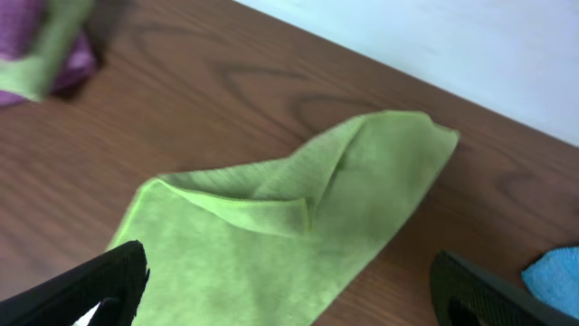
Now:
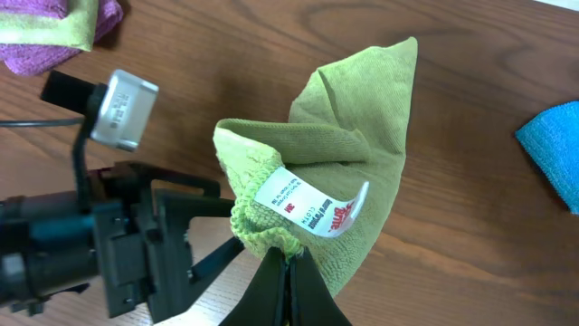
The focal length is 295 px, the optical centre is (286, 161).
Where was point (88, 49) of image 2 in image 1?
[36, 99]
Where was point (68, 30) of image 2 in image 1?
[16, 75]
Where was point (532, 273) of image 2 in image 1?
out of view
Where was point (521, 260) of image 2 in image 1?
out of view
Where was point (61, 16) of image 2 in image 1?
[12, 60]
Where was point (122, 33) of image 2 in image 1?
[88, 87]
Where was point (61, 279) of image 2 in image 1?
moved
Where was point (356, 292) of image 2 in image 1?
out of view
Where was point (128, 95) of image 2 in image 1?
moved
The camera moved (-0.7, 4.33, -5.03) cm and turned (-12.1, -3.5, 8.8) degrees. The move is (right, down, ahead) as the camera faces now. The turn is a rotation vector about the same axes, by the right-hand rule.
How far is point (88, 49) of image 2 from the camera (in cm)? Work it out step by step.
Match in image 1: (36, 99)
Lens distortion: small
With the camera's turn undone = (36, 99) rotated by (12.1, 3.5, -8.8) degrees = (42, 74)
Parallax in x = 42 - 88 = -46 px
Pixels from centre = 42 - 286 = -244 px
Depth = (focal length * move right - pixels from centre * move ahead) / parallax = (295 * (-0.7) - (-244) * (-5.03)) / (-46) = (-206.5 - 1227.32) / (-46) = -1433.82 / (-46) = 31.2 cm
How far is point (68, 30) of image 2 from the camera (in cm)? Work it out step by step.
Match in image 1: (16, 75)
Lens distortion: small
With the camera's turn undone = (16, 75) rotated by (12.1, 3.5, -8.8) degrees = (15, 53)
Parallax in x = 15 - 68 = -53 px
Pixels from centre = 15 - 286 = -271 px
Depth = (focal length * move right - pixels from centre * move ahead) / parallax = (295 * (-0.7) - (-271) * (-5.03)) / (-53) = (-206.5 - 1363.13) / (-53) = -1569.63 / (-53) = 29.6 cm
